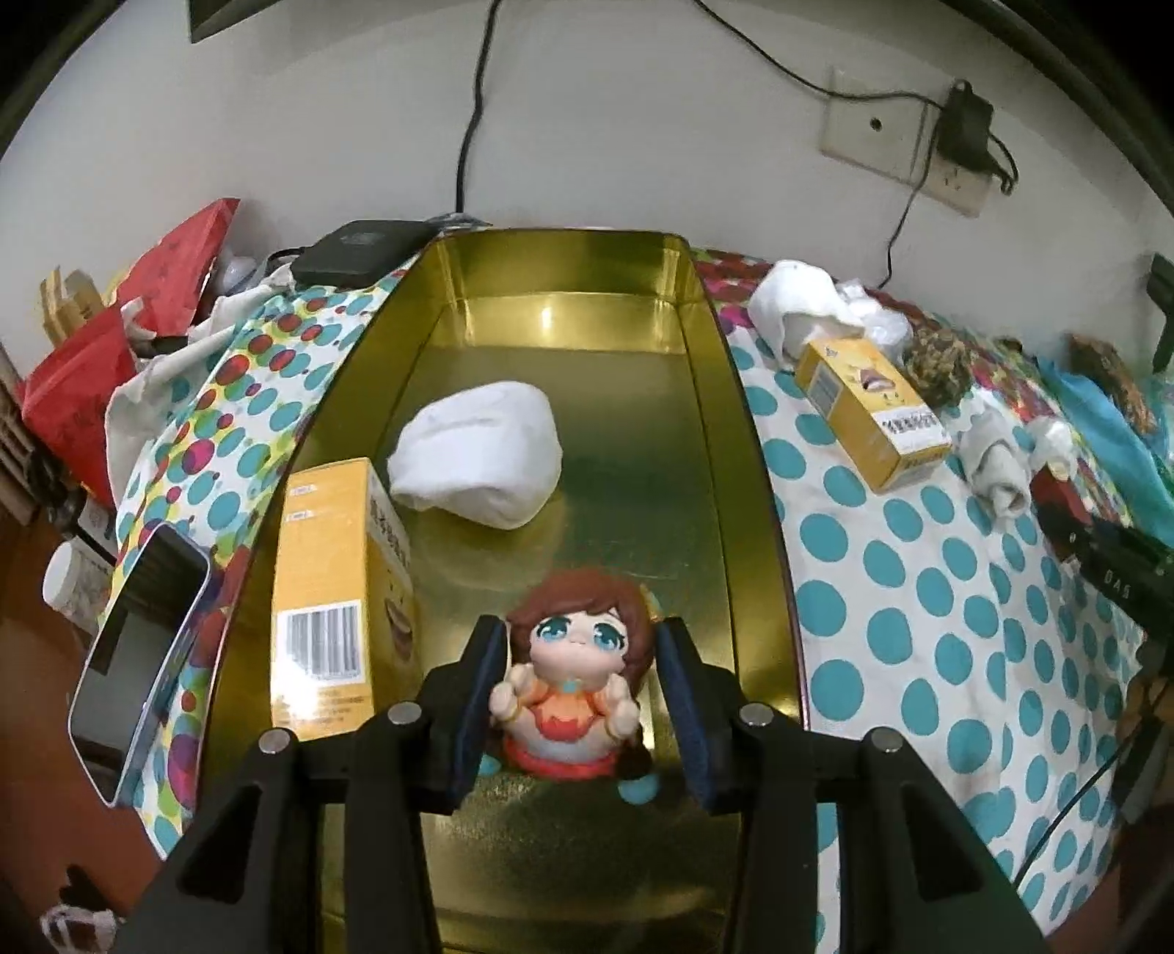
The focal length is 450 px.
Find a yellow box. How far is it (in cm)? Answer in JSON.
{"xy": [886, 428], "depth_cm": 17.6}
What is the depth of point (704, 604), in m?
0.16
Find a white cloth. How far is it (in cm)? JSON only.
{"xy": [478, 455], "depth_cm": 14.3}
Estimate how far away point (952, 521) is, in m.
0.18
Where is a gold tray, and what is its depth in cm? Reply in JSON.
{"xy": [605, 319], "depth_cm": 26.1}
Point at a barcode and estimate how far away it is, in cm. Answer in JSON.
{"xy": [320, 637], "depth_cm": 9.6}
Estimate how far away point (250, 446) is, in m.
0.21
